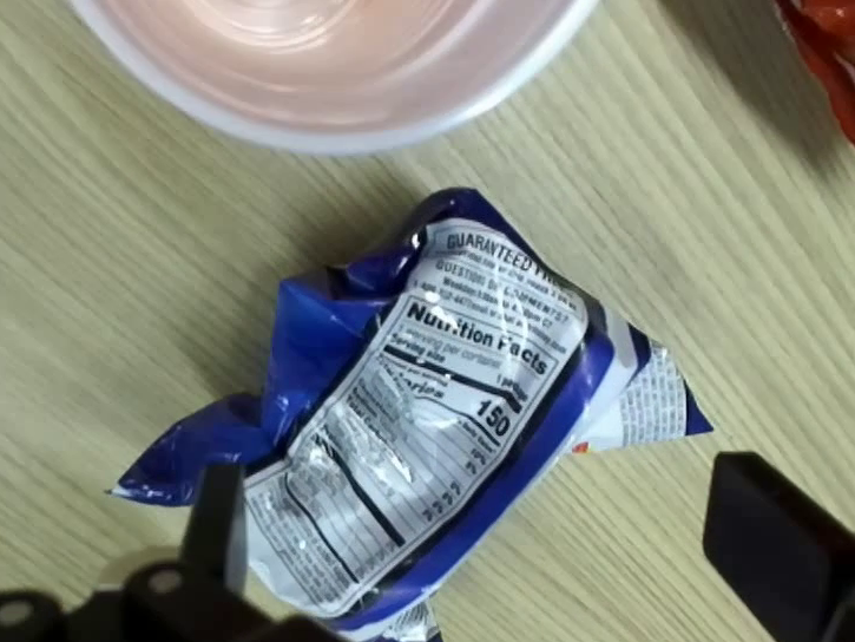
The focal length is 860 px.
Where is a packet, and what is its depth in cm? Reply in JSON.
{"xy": [456, 369], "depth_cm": 21.7}
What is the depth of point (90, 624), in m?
0.114
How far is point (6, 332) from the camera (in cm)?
25.5
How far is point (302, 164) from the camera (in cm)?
25.0
